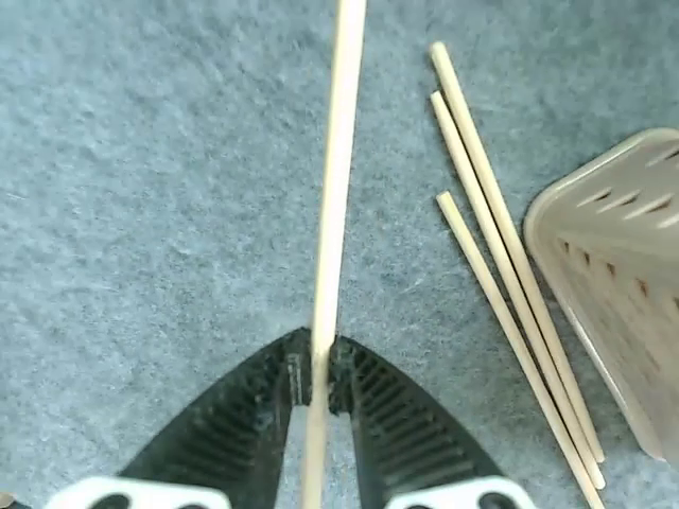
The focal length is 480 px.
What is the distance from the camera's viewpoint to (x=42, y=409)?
21.7cm

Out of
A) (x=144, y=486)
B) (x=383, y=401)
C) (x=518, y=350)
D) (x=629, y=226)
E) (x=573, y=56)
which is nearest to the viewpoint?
(x=144, y=486)

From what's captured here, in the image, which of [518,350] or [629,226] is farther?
[518,350]

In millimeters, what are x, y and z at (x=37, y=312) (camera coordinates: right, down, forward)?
(-136, 25, 207)

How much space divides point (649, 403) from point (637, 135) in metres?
0.102

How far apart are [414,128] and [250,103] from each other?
0.064 metres

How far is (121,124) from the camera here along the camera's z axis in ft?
0.618

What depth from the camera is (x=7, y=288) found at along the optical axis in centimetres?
20.5

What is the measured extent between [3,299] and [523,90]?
0.232 metres

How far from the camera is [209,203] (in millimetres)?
196

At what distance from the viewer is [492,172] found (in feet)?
0.631

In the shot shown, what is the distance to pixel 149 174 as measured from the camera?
0.193 metres

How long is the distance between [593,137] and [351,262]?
10.8cm

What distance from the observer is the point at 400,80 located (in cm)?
18.4

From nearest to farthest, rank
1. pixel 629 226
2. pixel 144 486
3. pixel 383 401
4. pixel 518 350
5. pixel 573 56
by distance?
pixel 144 486 < pixel 383 401 < pixel 629 226 < pixel 573 56 < pixel 518 350

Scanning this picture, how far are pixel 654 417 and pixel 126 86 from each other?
23.8cm

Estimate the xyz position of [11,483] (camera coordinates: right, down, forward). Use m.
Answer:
(-0.162, 0.109, 0.225)

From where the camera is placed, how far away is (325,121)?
188mm

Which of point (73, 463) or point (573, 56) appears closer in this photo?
point (573, 56)

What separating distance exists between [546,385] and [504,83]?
0.131 meters

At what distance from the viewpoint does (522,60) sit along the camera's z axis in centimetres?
18.1

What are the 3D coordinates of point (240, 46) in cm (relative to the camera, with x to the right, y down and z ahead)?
(-4.2, -7.9, 18.1)
